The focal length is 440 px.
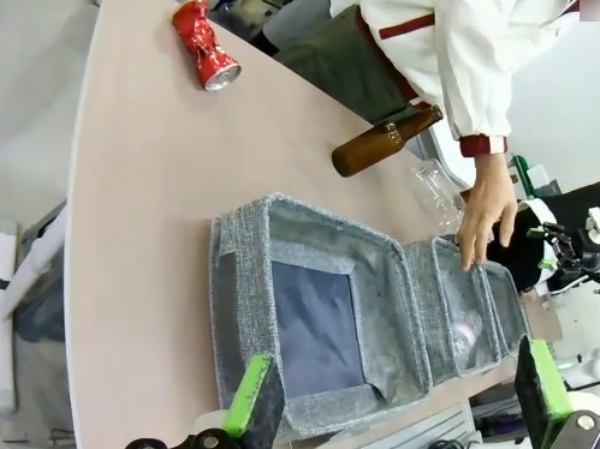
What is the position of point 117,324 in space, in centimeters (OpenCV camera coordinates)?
(-15.1, 8.1, 33.1)

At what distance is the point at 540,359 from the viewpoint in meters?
0.109

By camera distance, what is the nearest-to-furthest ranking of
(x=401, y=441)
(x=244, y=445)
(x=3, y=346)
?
1. (x=244, y=445)
2. (x=401, y=441)
3. (x=3, y=346)

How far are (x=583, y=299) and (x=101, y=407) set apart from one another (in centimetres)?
332.0

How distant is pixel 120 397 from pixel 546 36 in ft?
2.959

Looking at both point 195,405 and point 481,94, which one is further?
point 481,94

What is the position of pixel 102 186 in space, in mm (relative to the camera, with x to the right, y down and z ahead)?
(-179, -35, 367)

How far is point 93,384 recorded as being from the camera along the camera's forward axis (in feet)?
0.959

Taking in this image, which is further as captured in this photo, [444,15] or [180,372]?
[444,15]

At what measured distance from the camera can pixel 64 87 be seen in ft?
4.487

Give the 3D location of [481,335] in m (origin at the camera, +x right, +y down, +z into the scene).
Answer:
(0.365, 0.223, 0.806)

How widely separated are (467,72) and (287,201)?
408 millimetres

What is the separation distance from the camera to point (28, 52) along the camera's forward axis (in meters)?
1.276

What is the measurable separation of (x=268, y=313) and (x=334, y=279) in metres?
0.237

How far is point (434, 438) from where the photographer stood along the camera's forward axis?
2.940ft

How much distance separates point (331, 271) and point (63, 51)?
1452 mm

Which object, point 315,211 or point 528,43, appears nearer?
point 315,211

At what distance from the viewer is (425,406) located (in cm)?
66.2

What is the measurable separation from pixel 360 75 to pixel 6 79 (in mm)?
1184

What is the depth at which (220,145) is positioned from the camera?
514 millimetres

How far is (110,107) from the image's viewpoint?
1.320 ft

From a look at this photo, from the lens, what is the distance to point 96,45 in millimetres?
412

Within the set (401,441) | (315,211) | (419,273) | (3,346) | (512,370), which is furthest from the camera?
(512,370)
